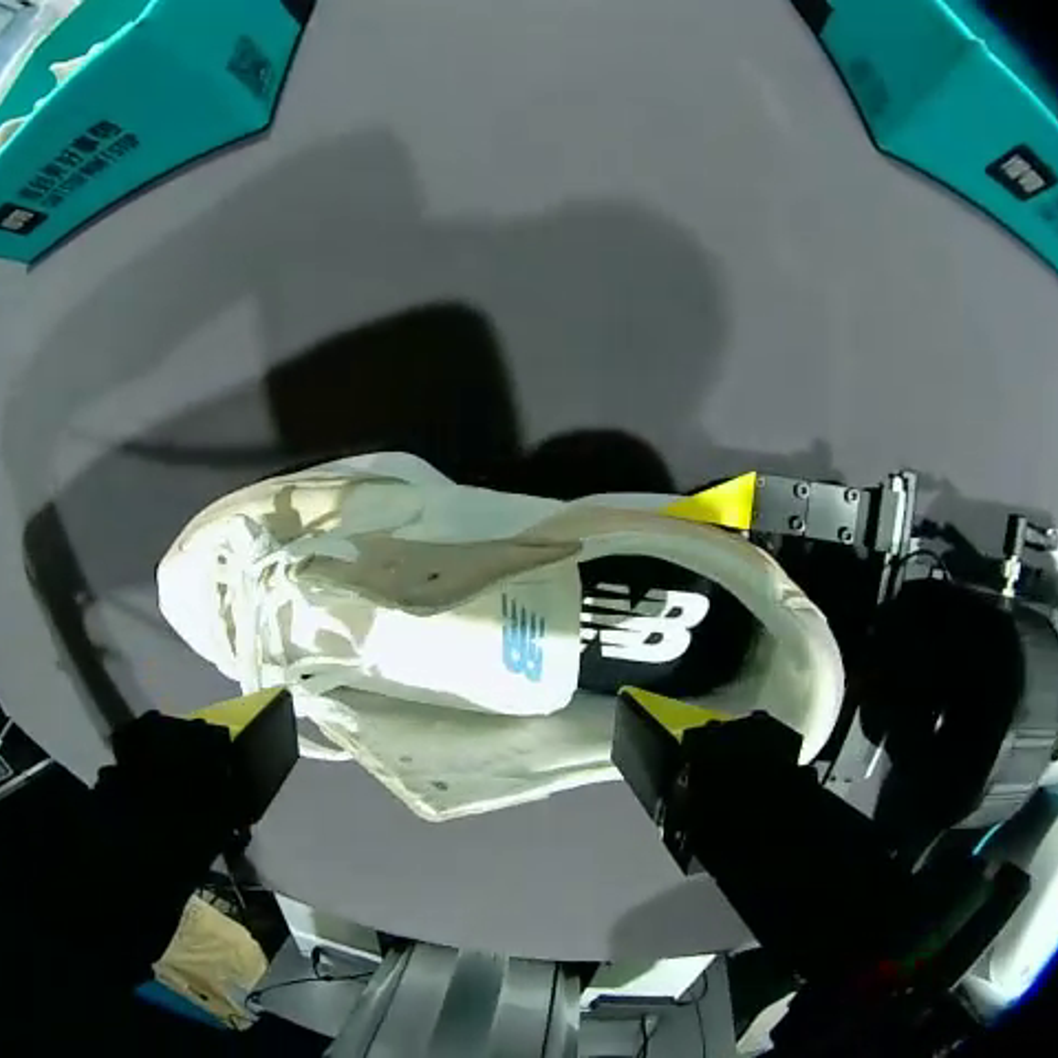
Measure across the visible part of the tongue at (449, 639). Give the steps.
Actual span: about 7.0 cm
Edges: (364, 639), (578, 639)
Span in the image = 578 - 364 = 214 px
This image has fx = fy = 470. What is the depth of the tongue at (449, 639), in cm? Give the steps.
Distance from the camera = focal length * actual span / span in the image = 470 * 7.0 / 214 = 15.4 cm
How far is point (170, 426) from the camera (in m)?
0.246
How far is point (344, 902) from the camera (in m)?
0.285
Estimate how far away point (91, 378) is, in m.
0.259
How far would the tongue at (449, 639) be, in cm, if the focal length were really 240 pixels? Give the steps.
Distance from the camera = focal length * actual span / span in the image = 240 * 7.0 / 214 = 7.9 cm
